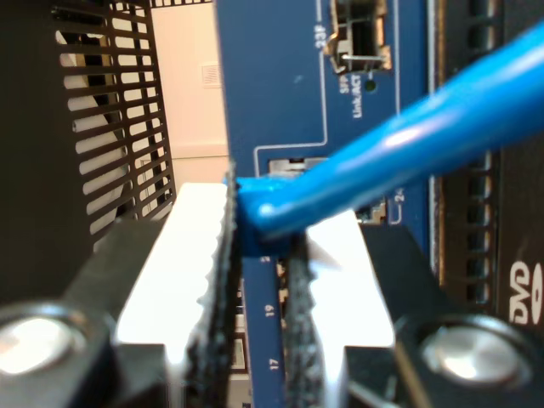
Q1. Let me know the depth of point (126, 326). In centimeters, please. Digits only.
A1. 6.7

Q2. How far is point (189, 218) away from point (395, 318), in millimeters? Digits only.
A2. 42

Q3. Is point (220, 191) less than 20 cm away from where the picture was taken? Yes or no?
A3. Yes.

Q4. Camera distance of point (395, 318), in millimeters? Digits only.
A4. 69

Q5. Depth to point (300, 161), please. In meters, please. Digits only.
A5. 0.116

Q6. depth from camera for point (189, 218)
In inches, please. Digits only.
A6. 3.7

